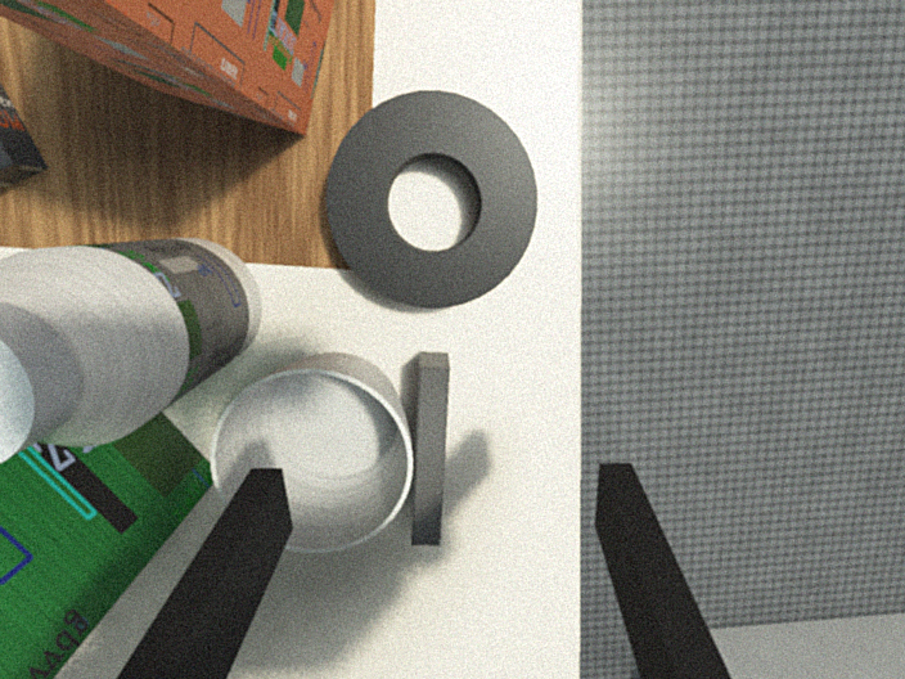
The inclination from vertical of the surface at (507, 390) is 90 deg.
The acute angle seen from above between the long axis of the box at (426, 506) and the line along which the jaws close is 85 deg.
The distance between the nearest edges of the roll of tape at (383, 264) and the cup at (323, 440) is 2.5 cm.
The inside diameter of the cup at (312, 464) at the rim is 5.9 cm.
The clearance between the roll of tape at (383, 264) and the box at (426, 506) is 2.0 cm.
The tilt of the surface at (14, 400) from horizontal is 0 deg.
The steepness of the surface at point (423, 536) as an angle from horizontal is 0 deg.
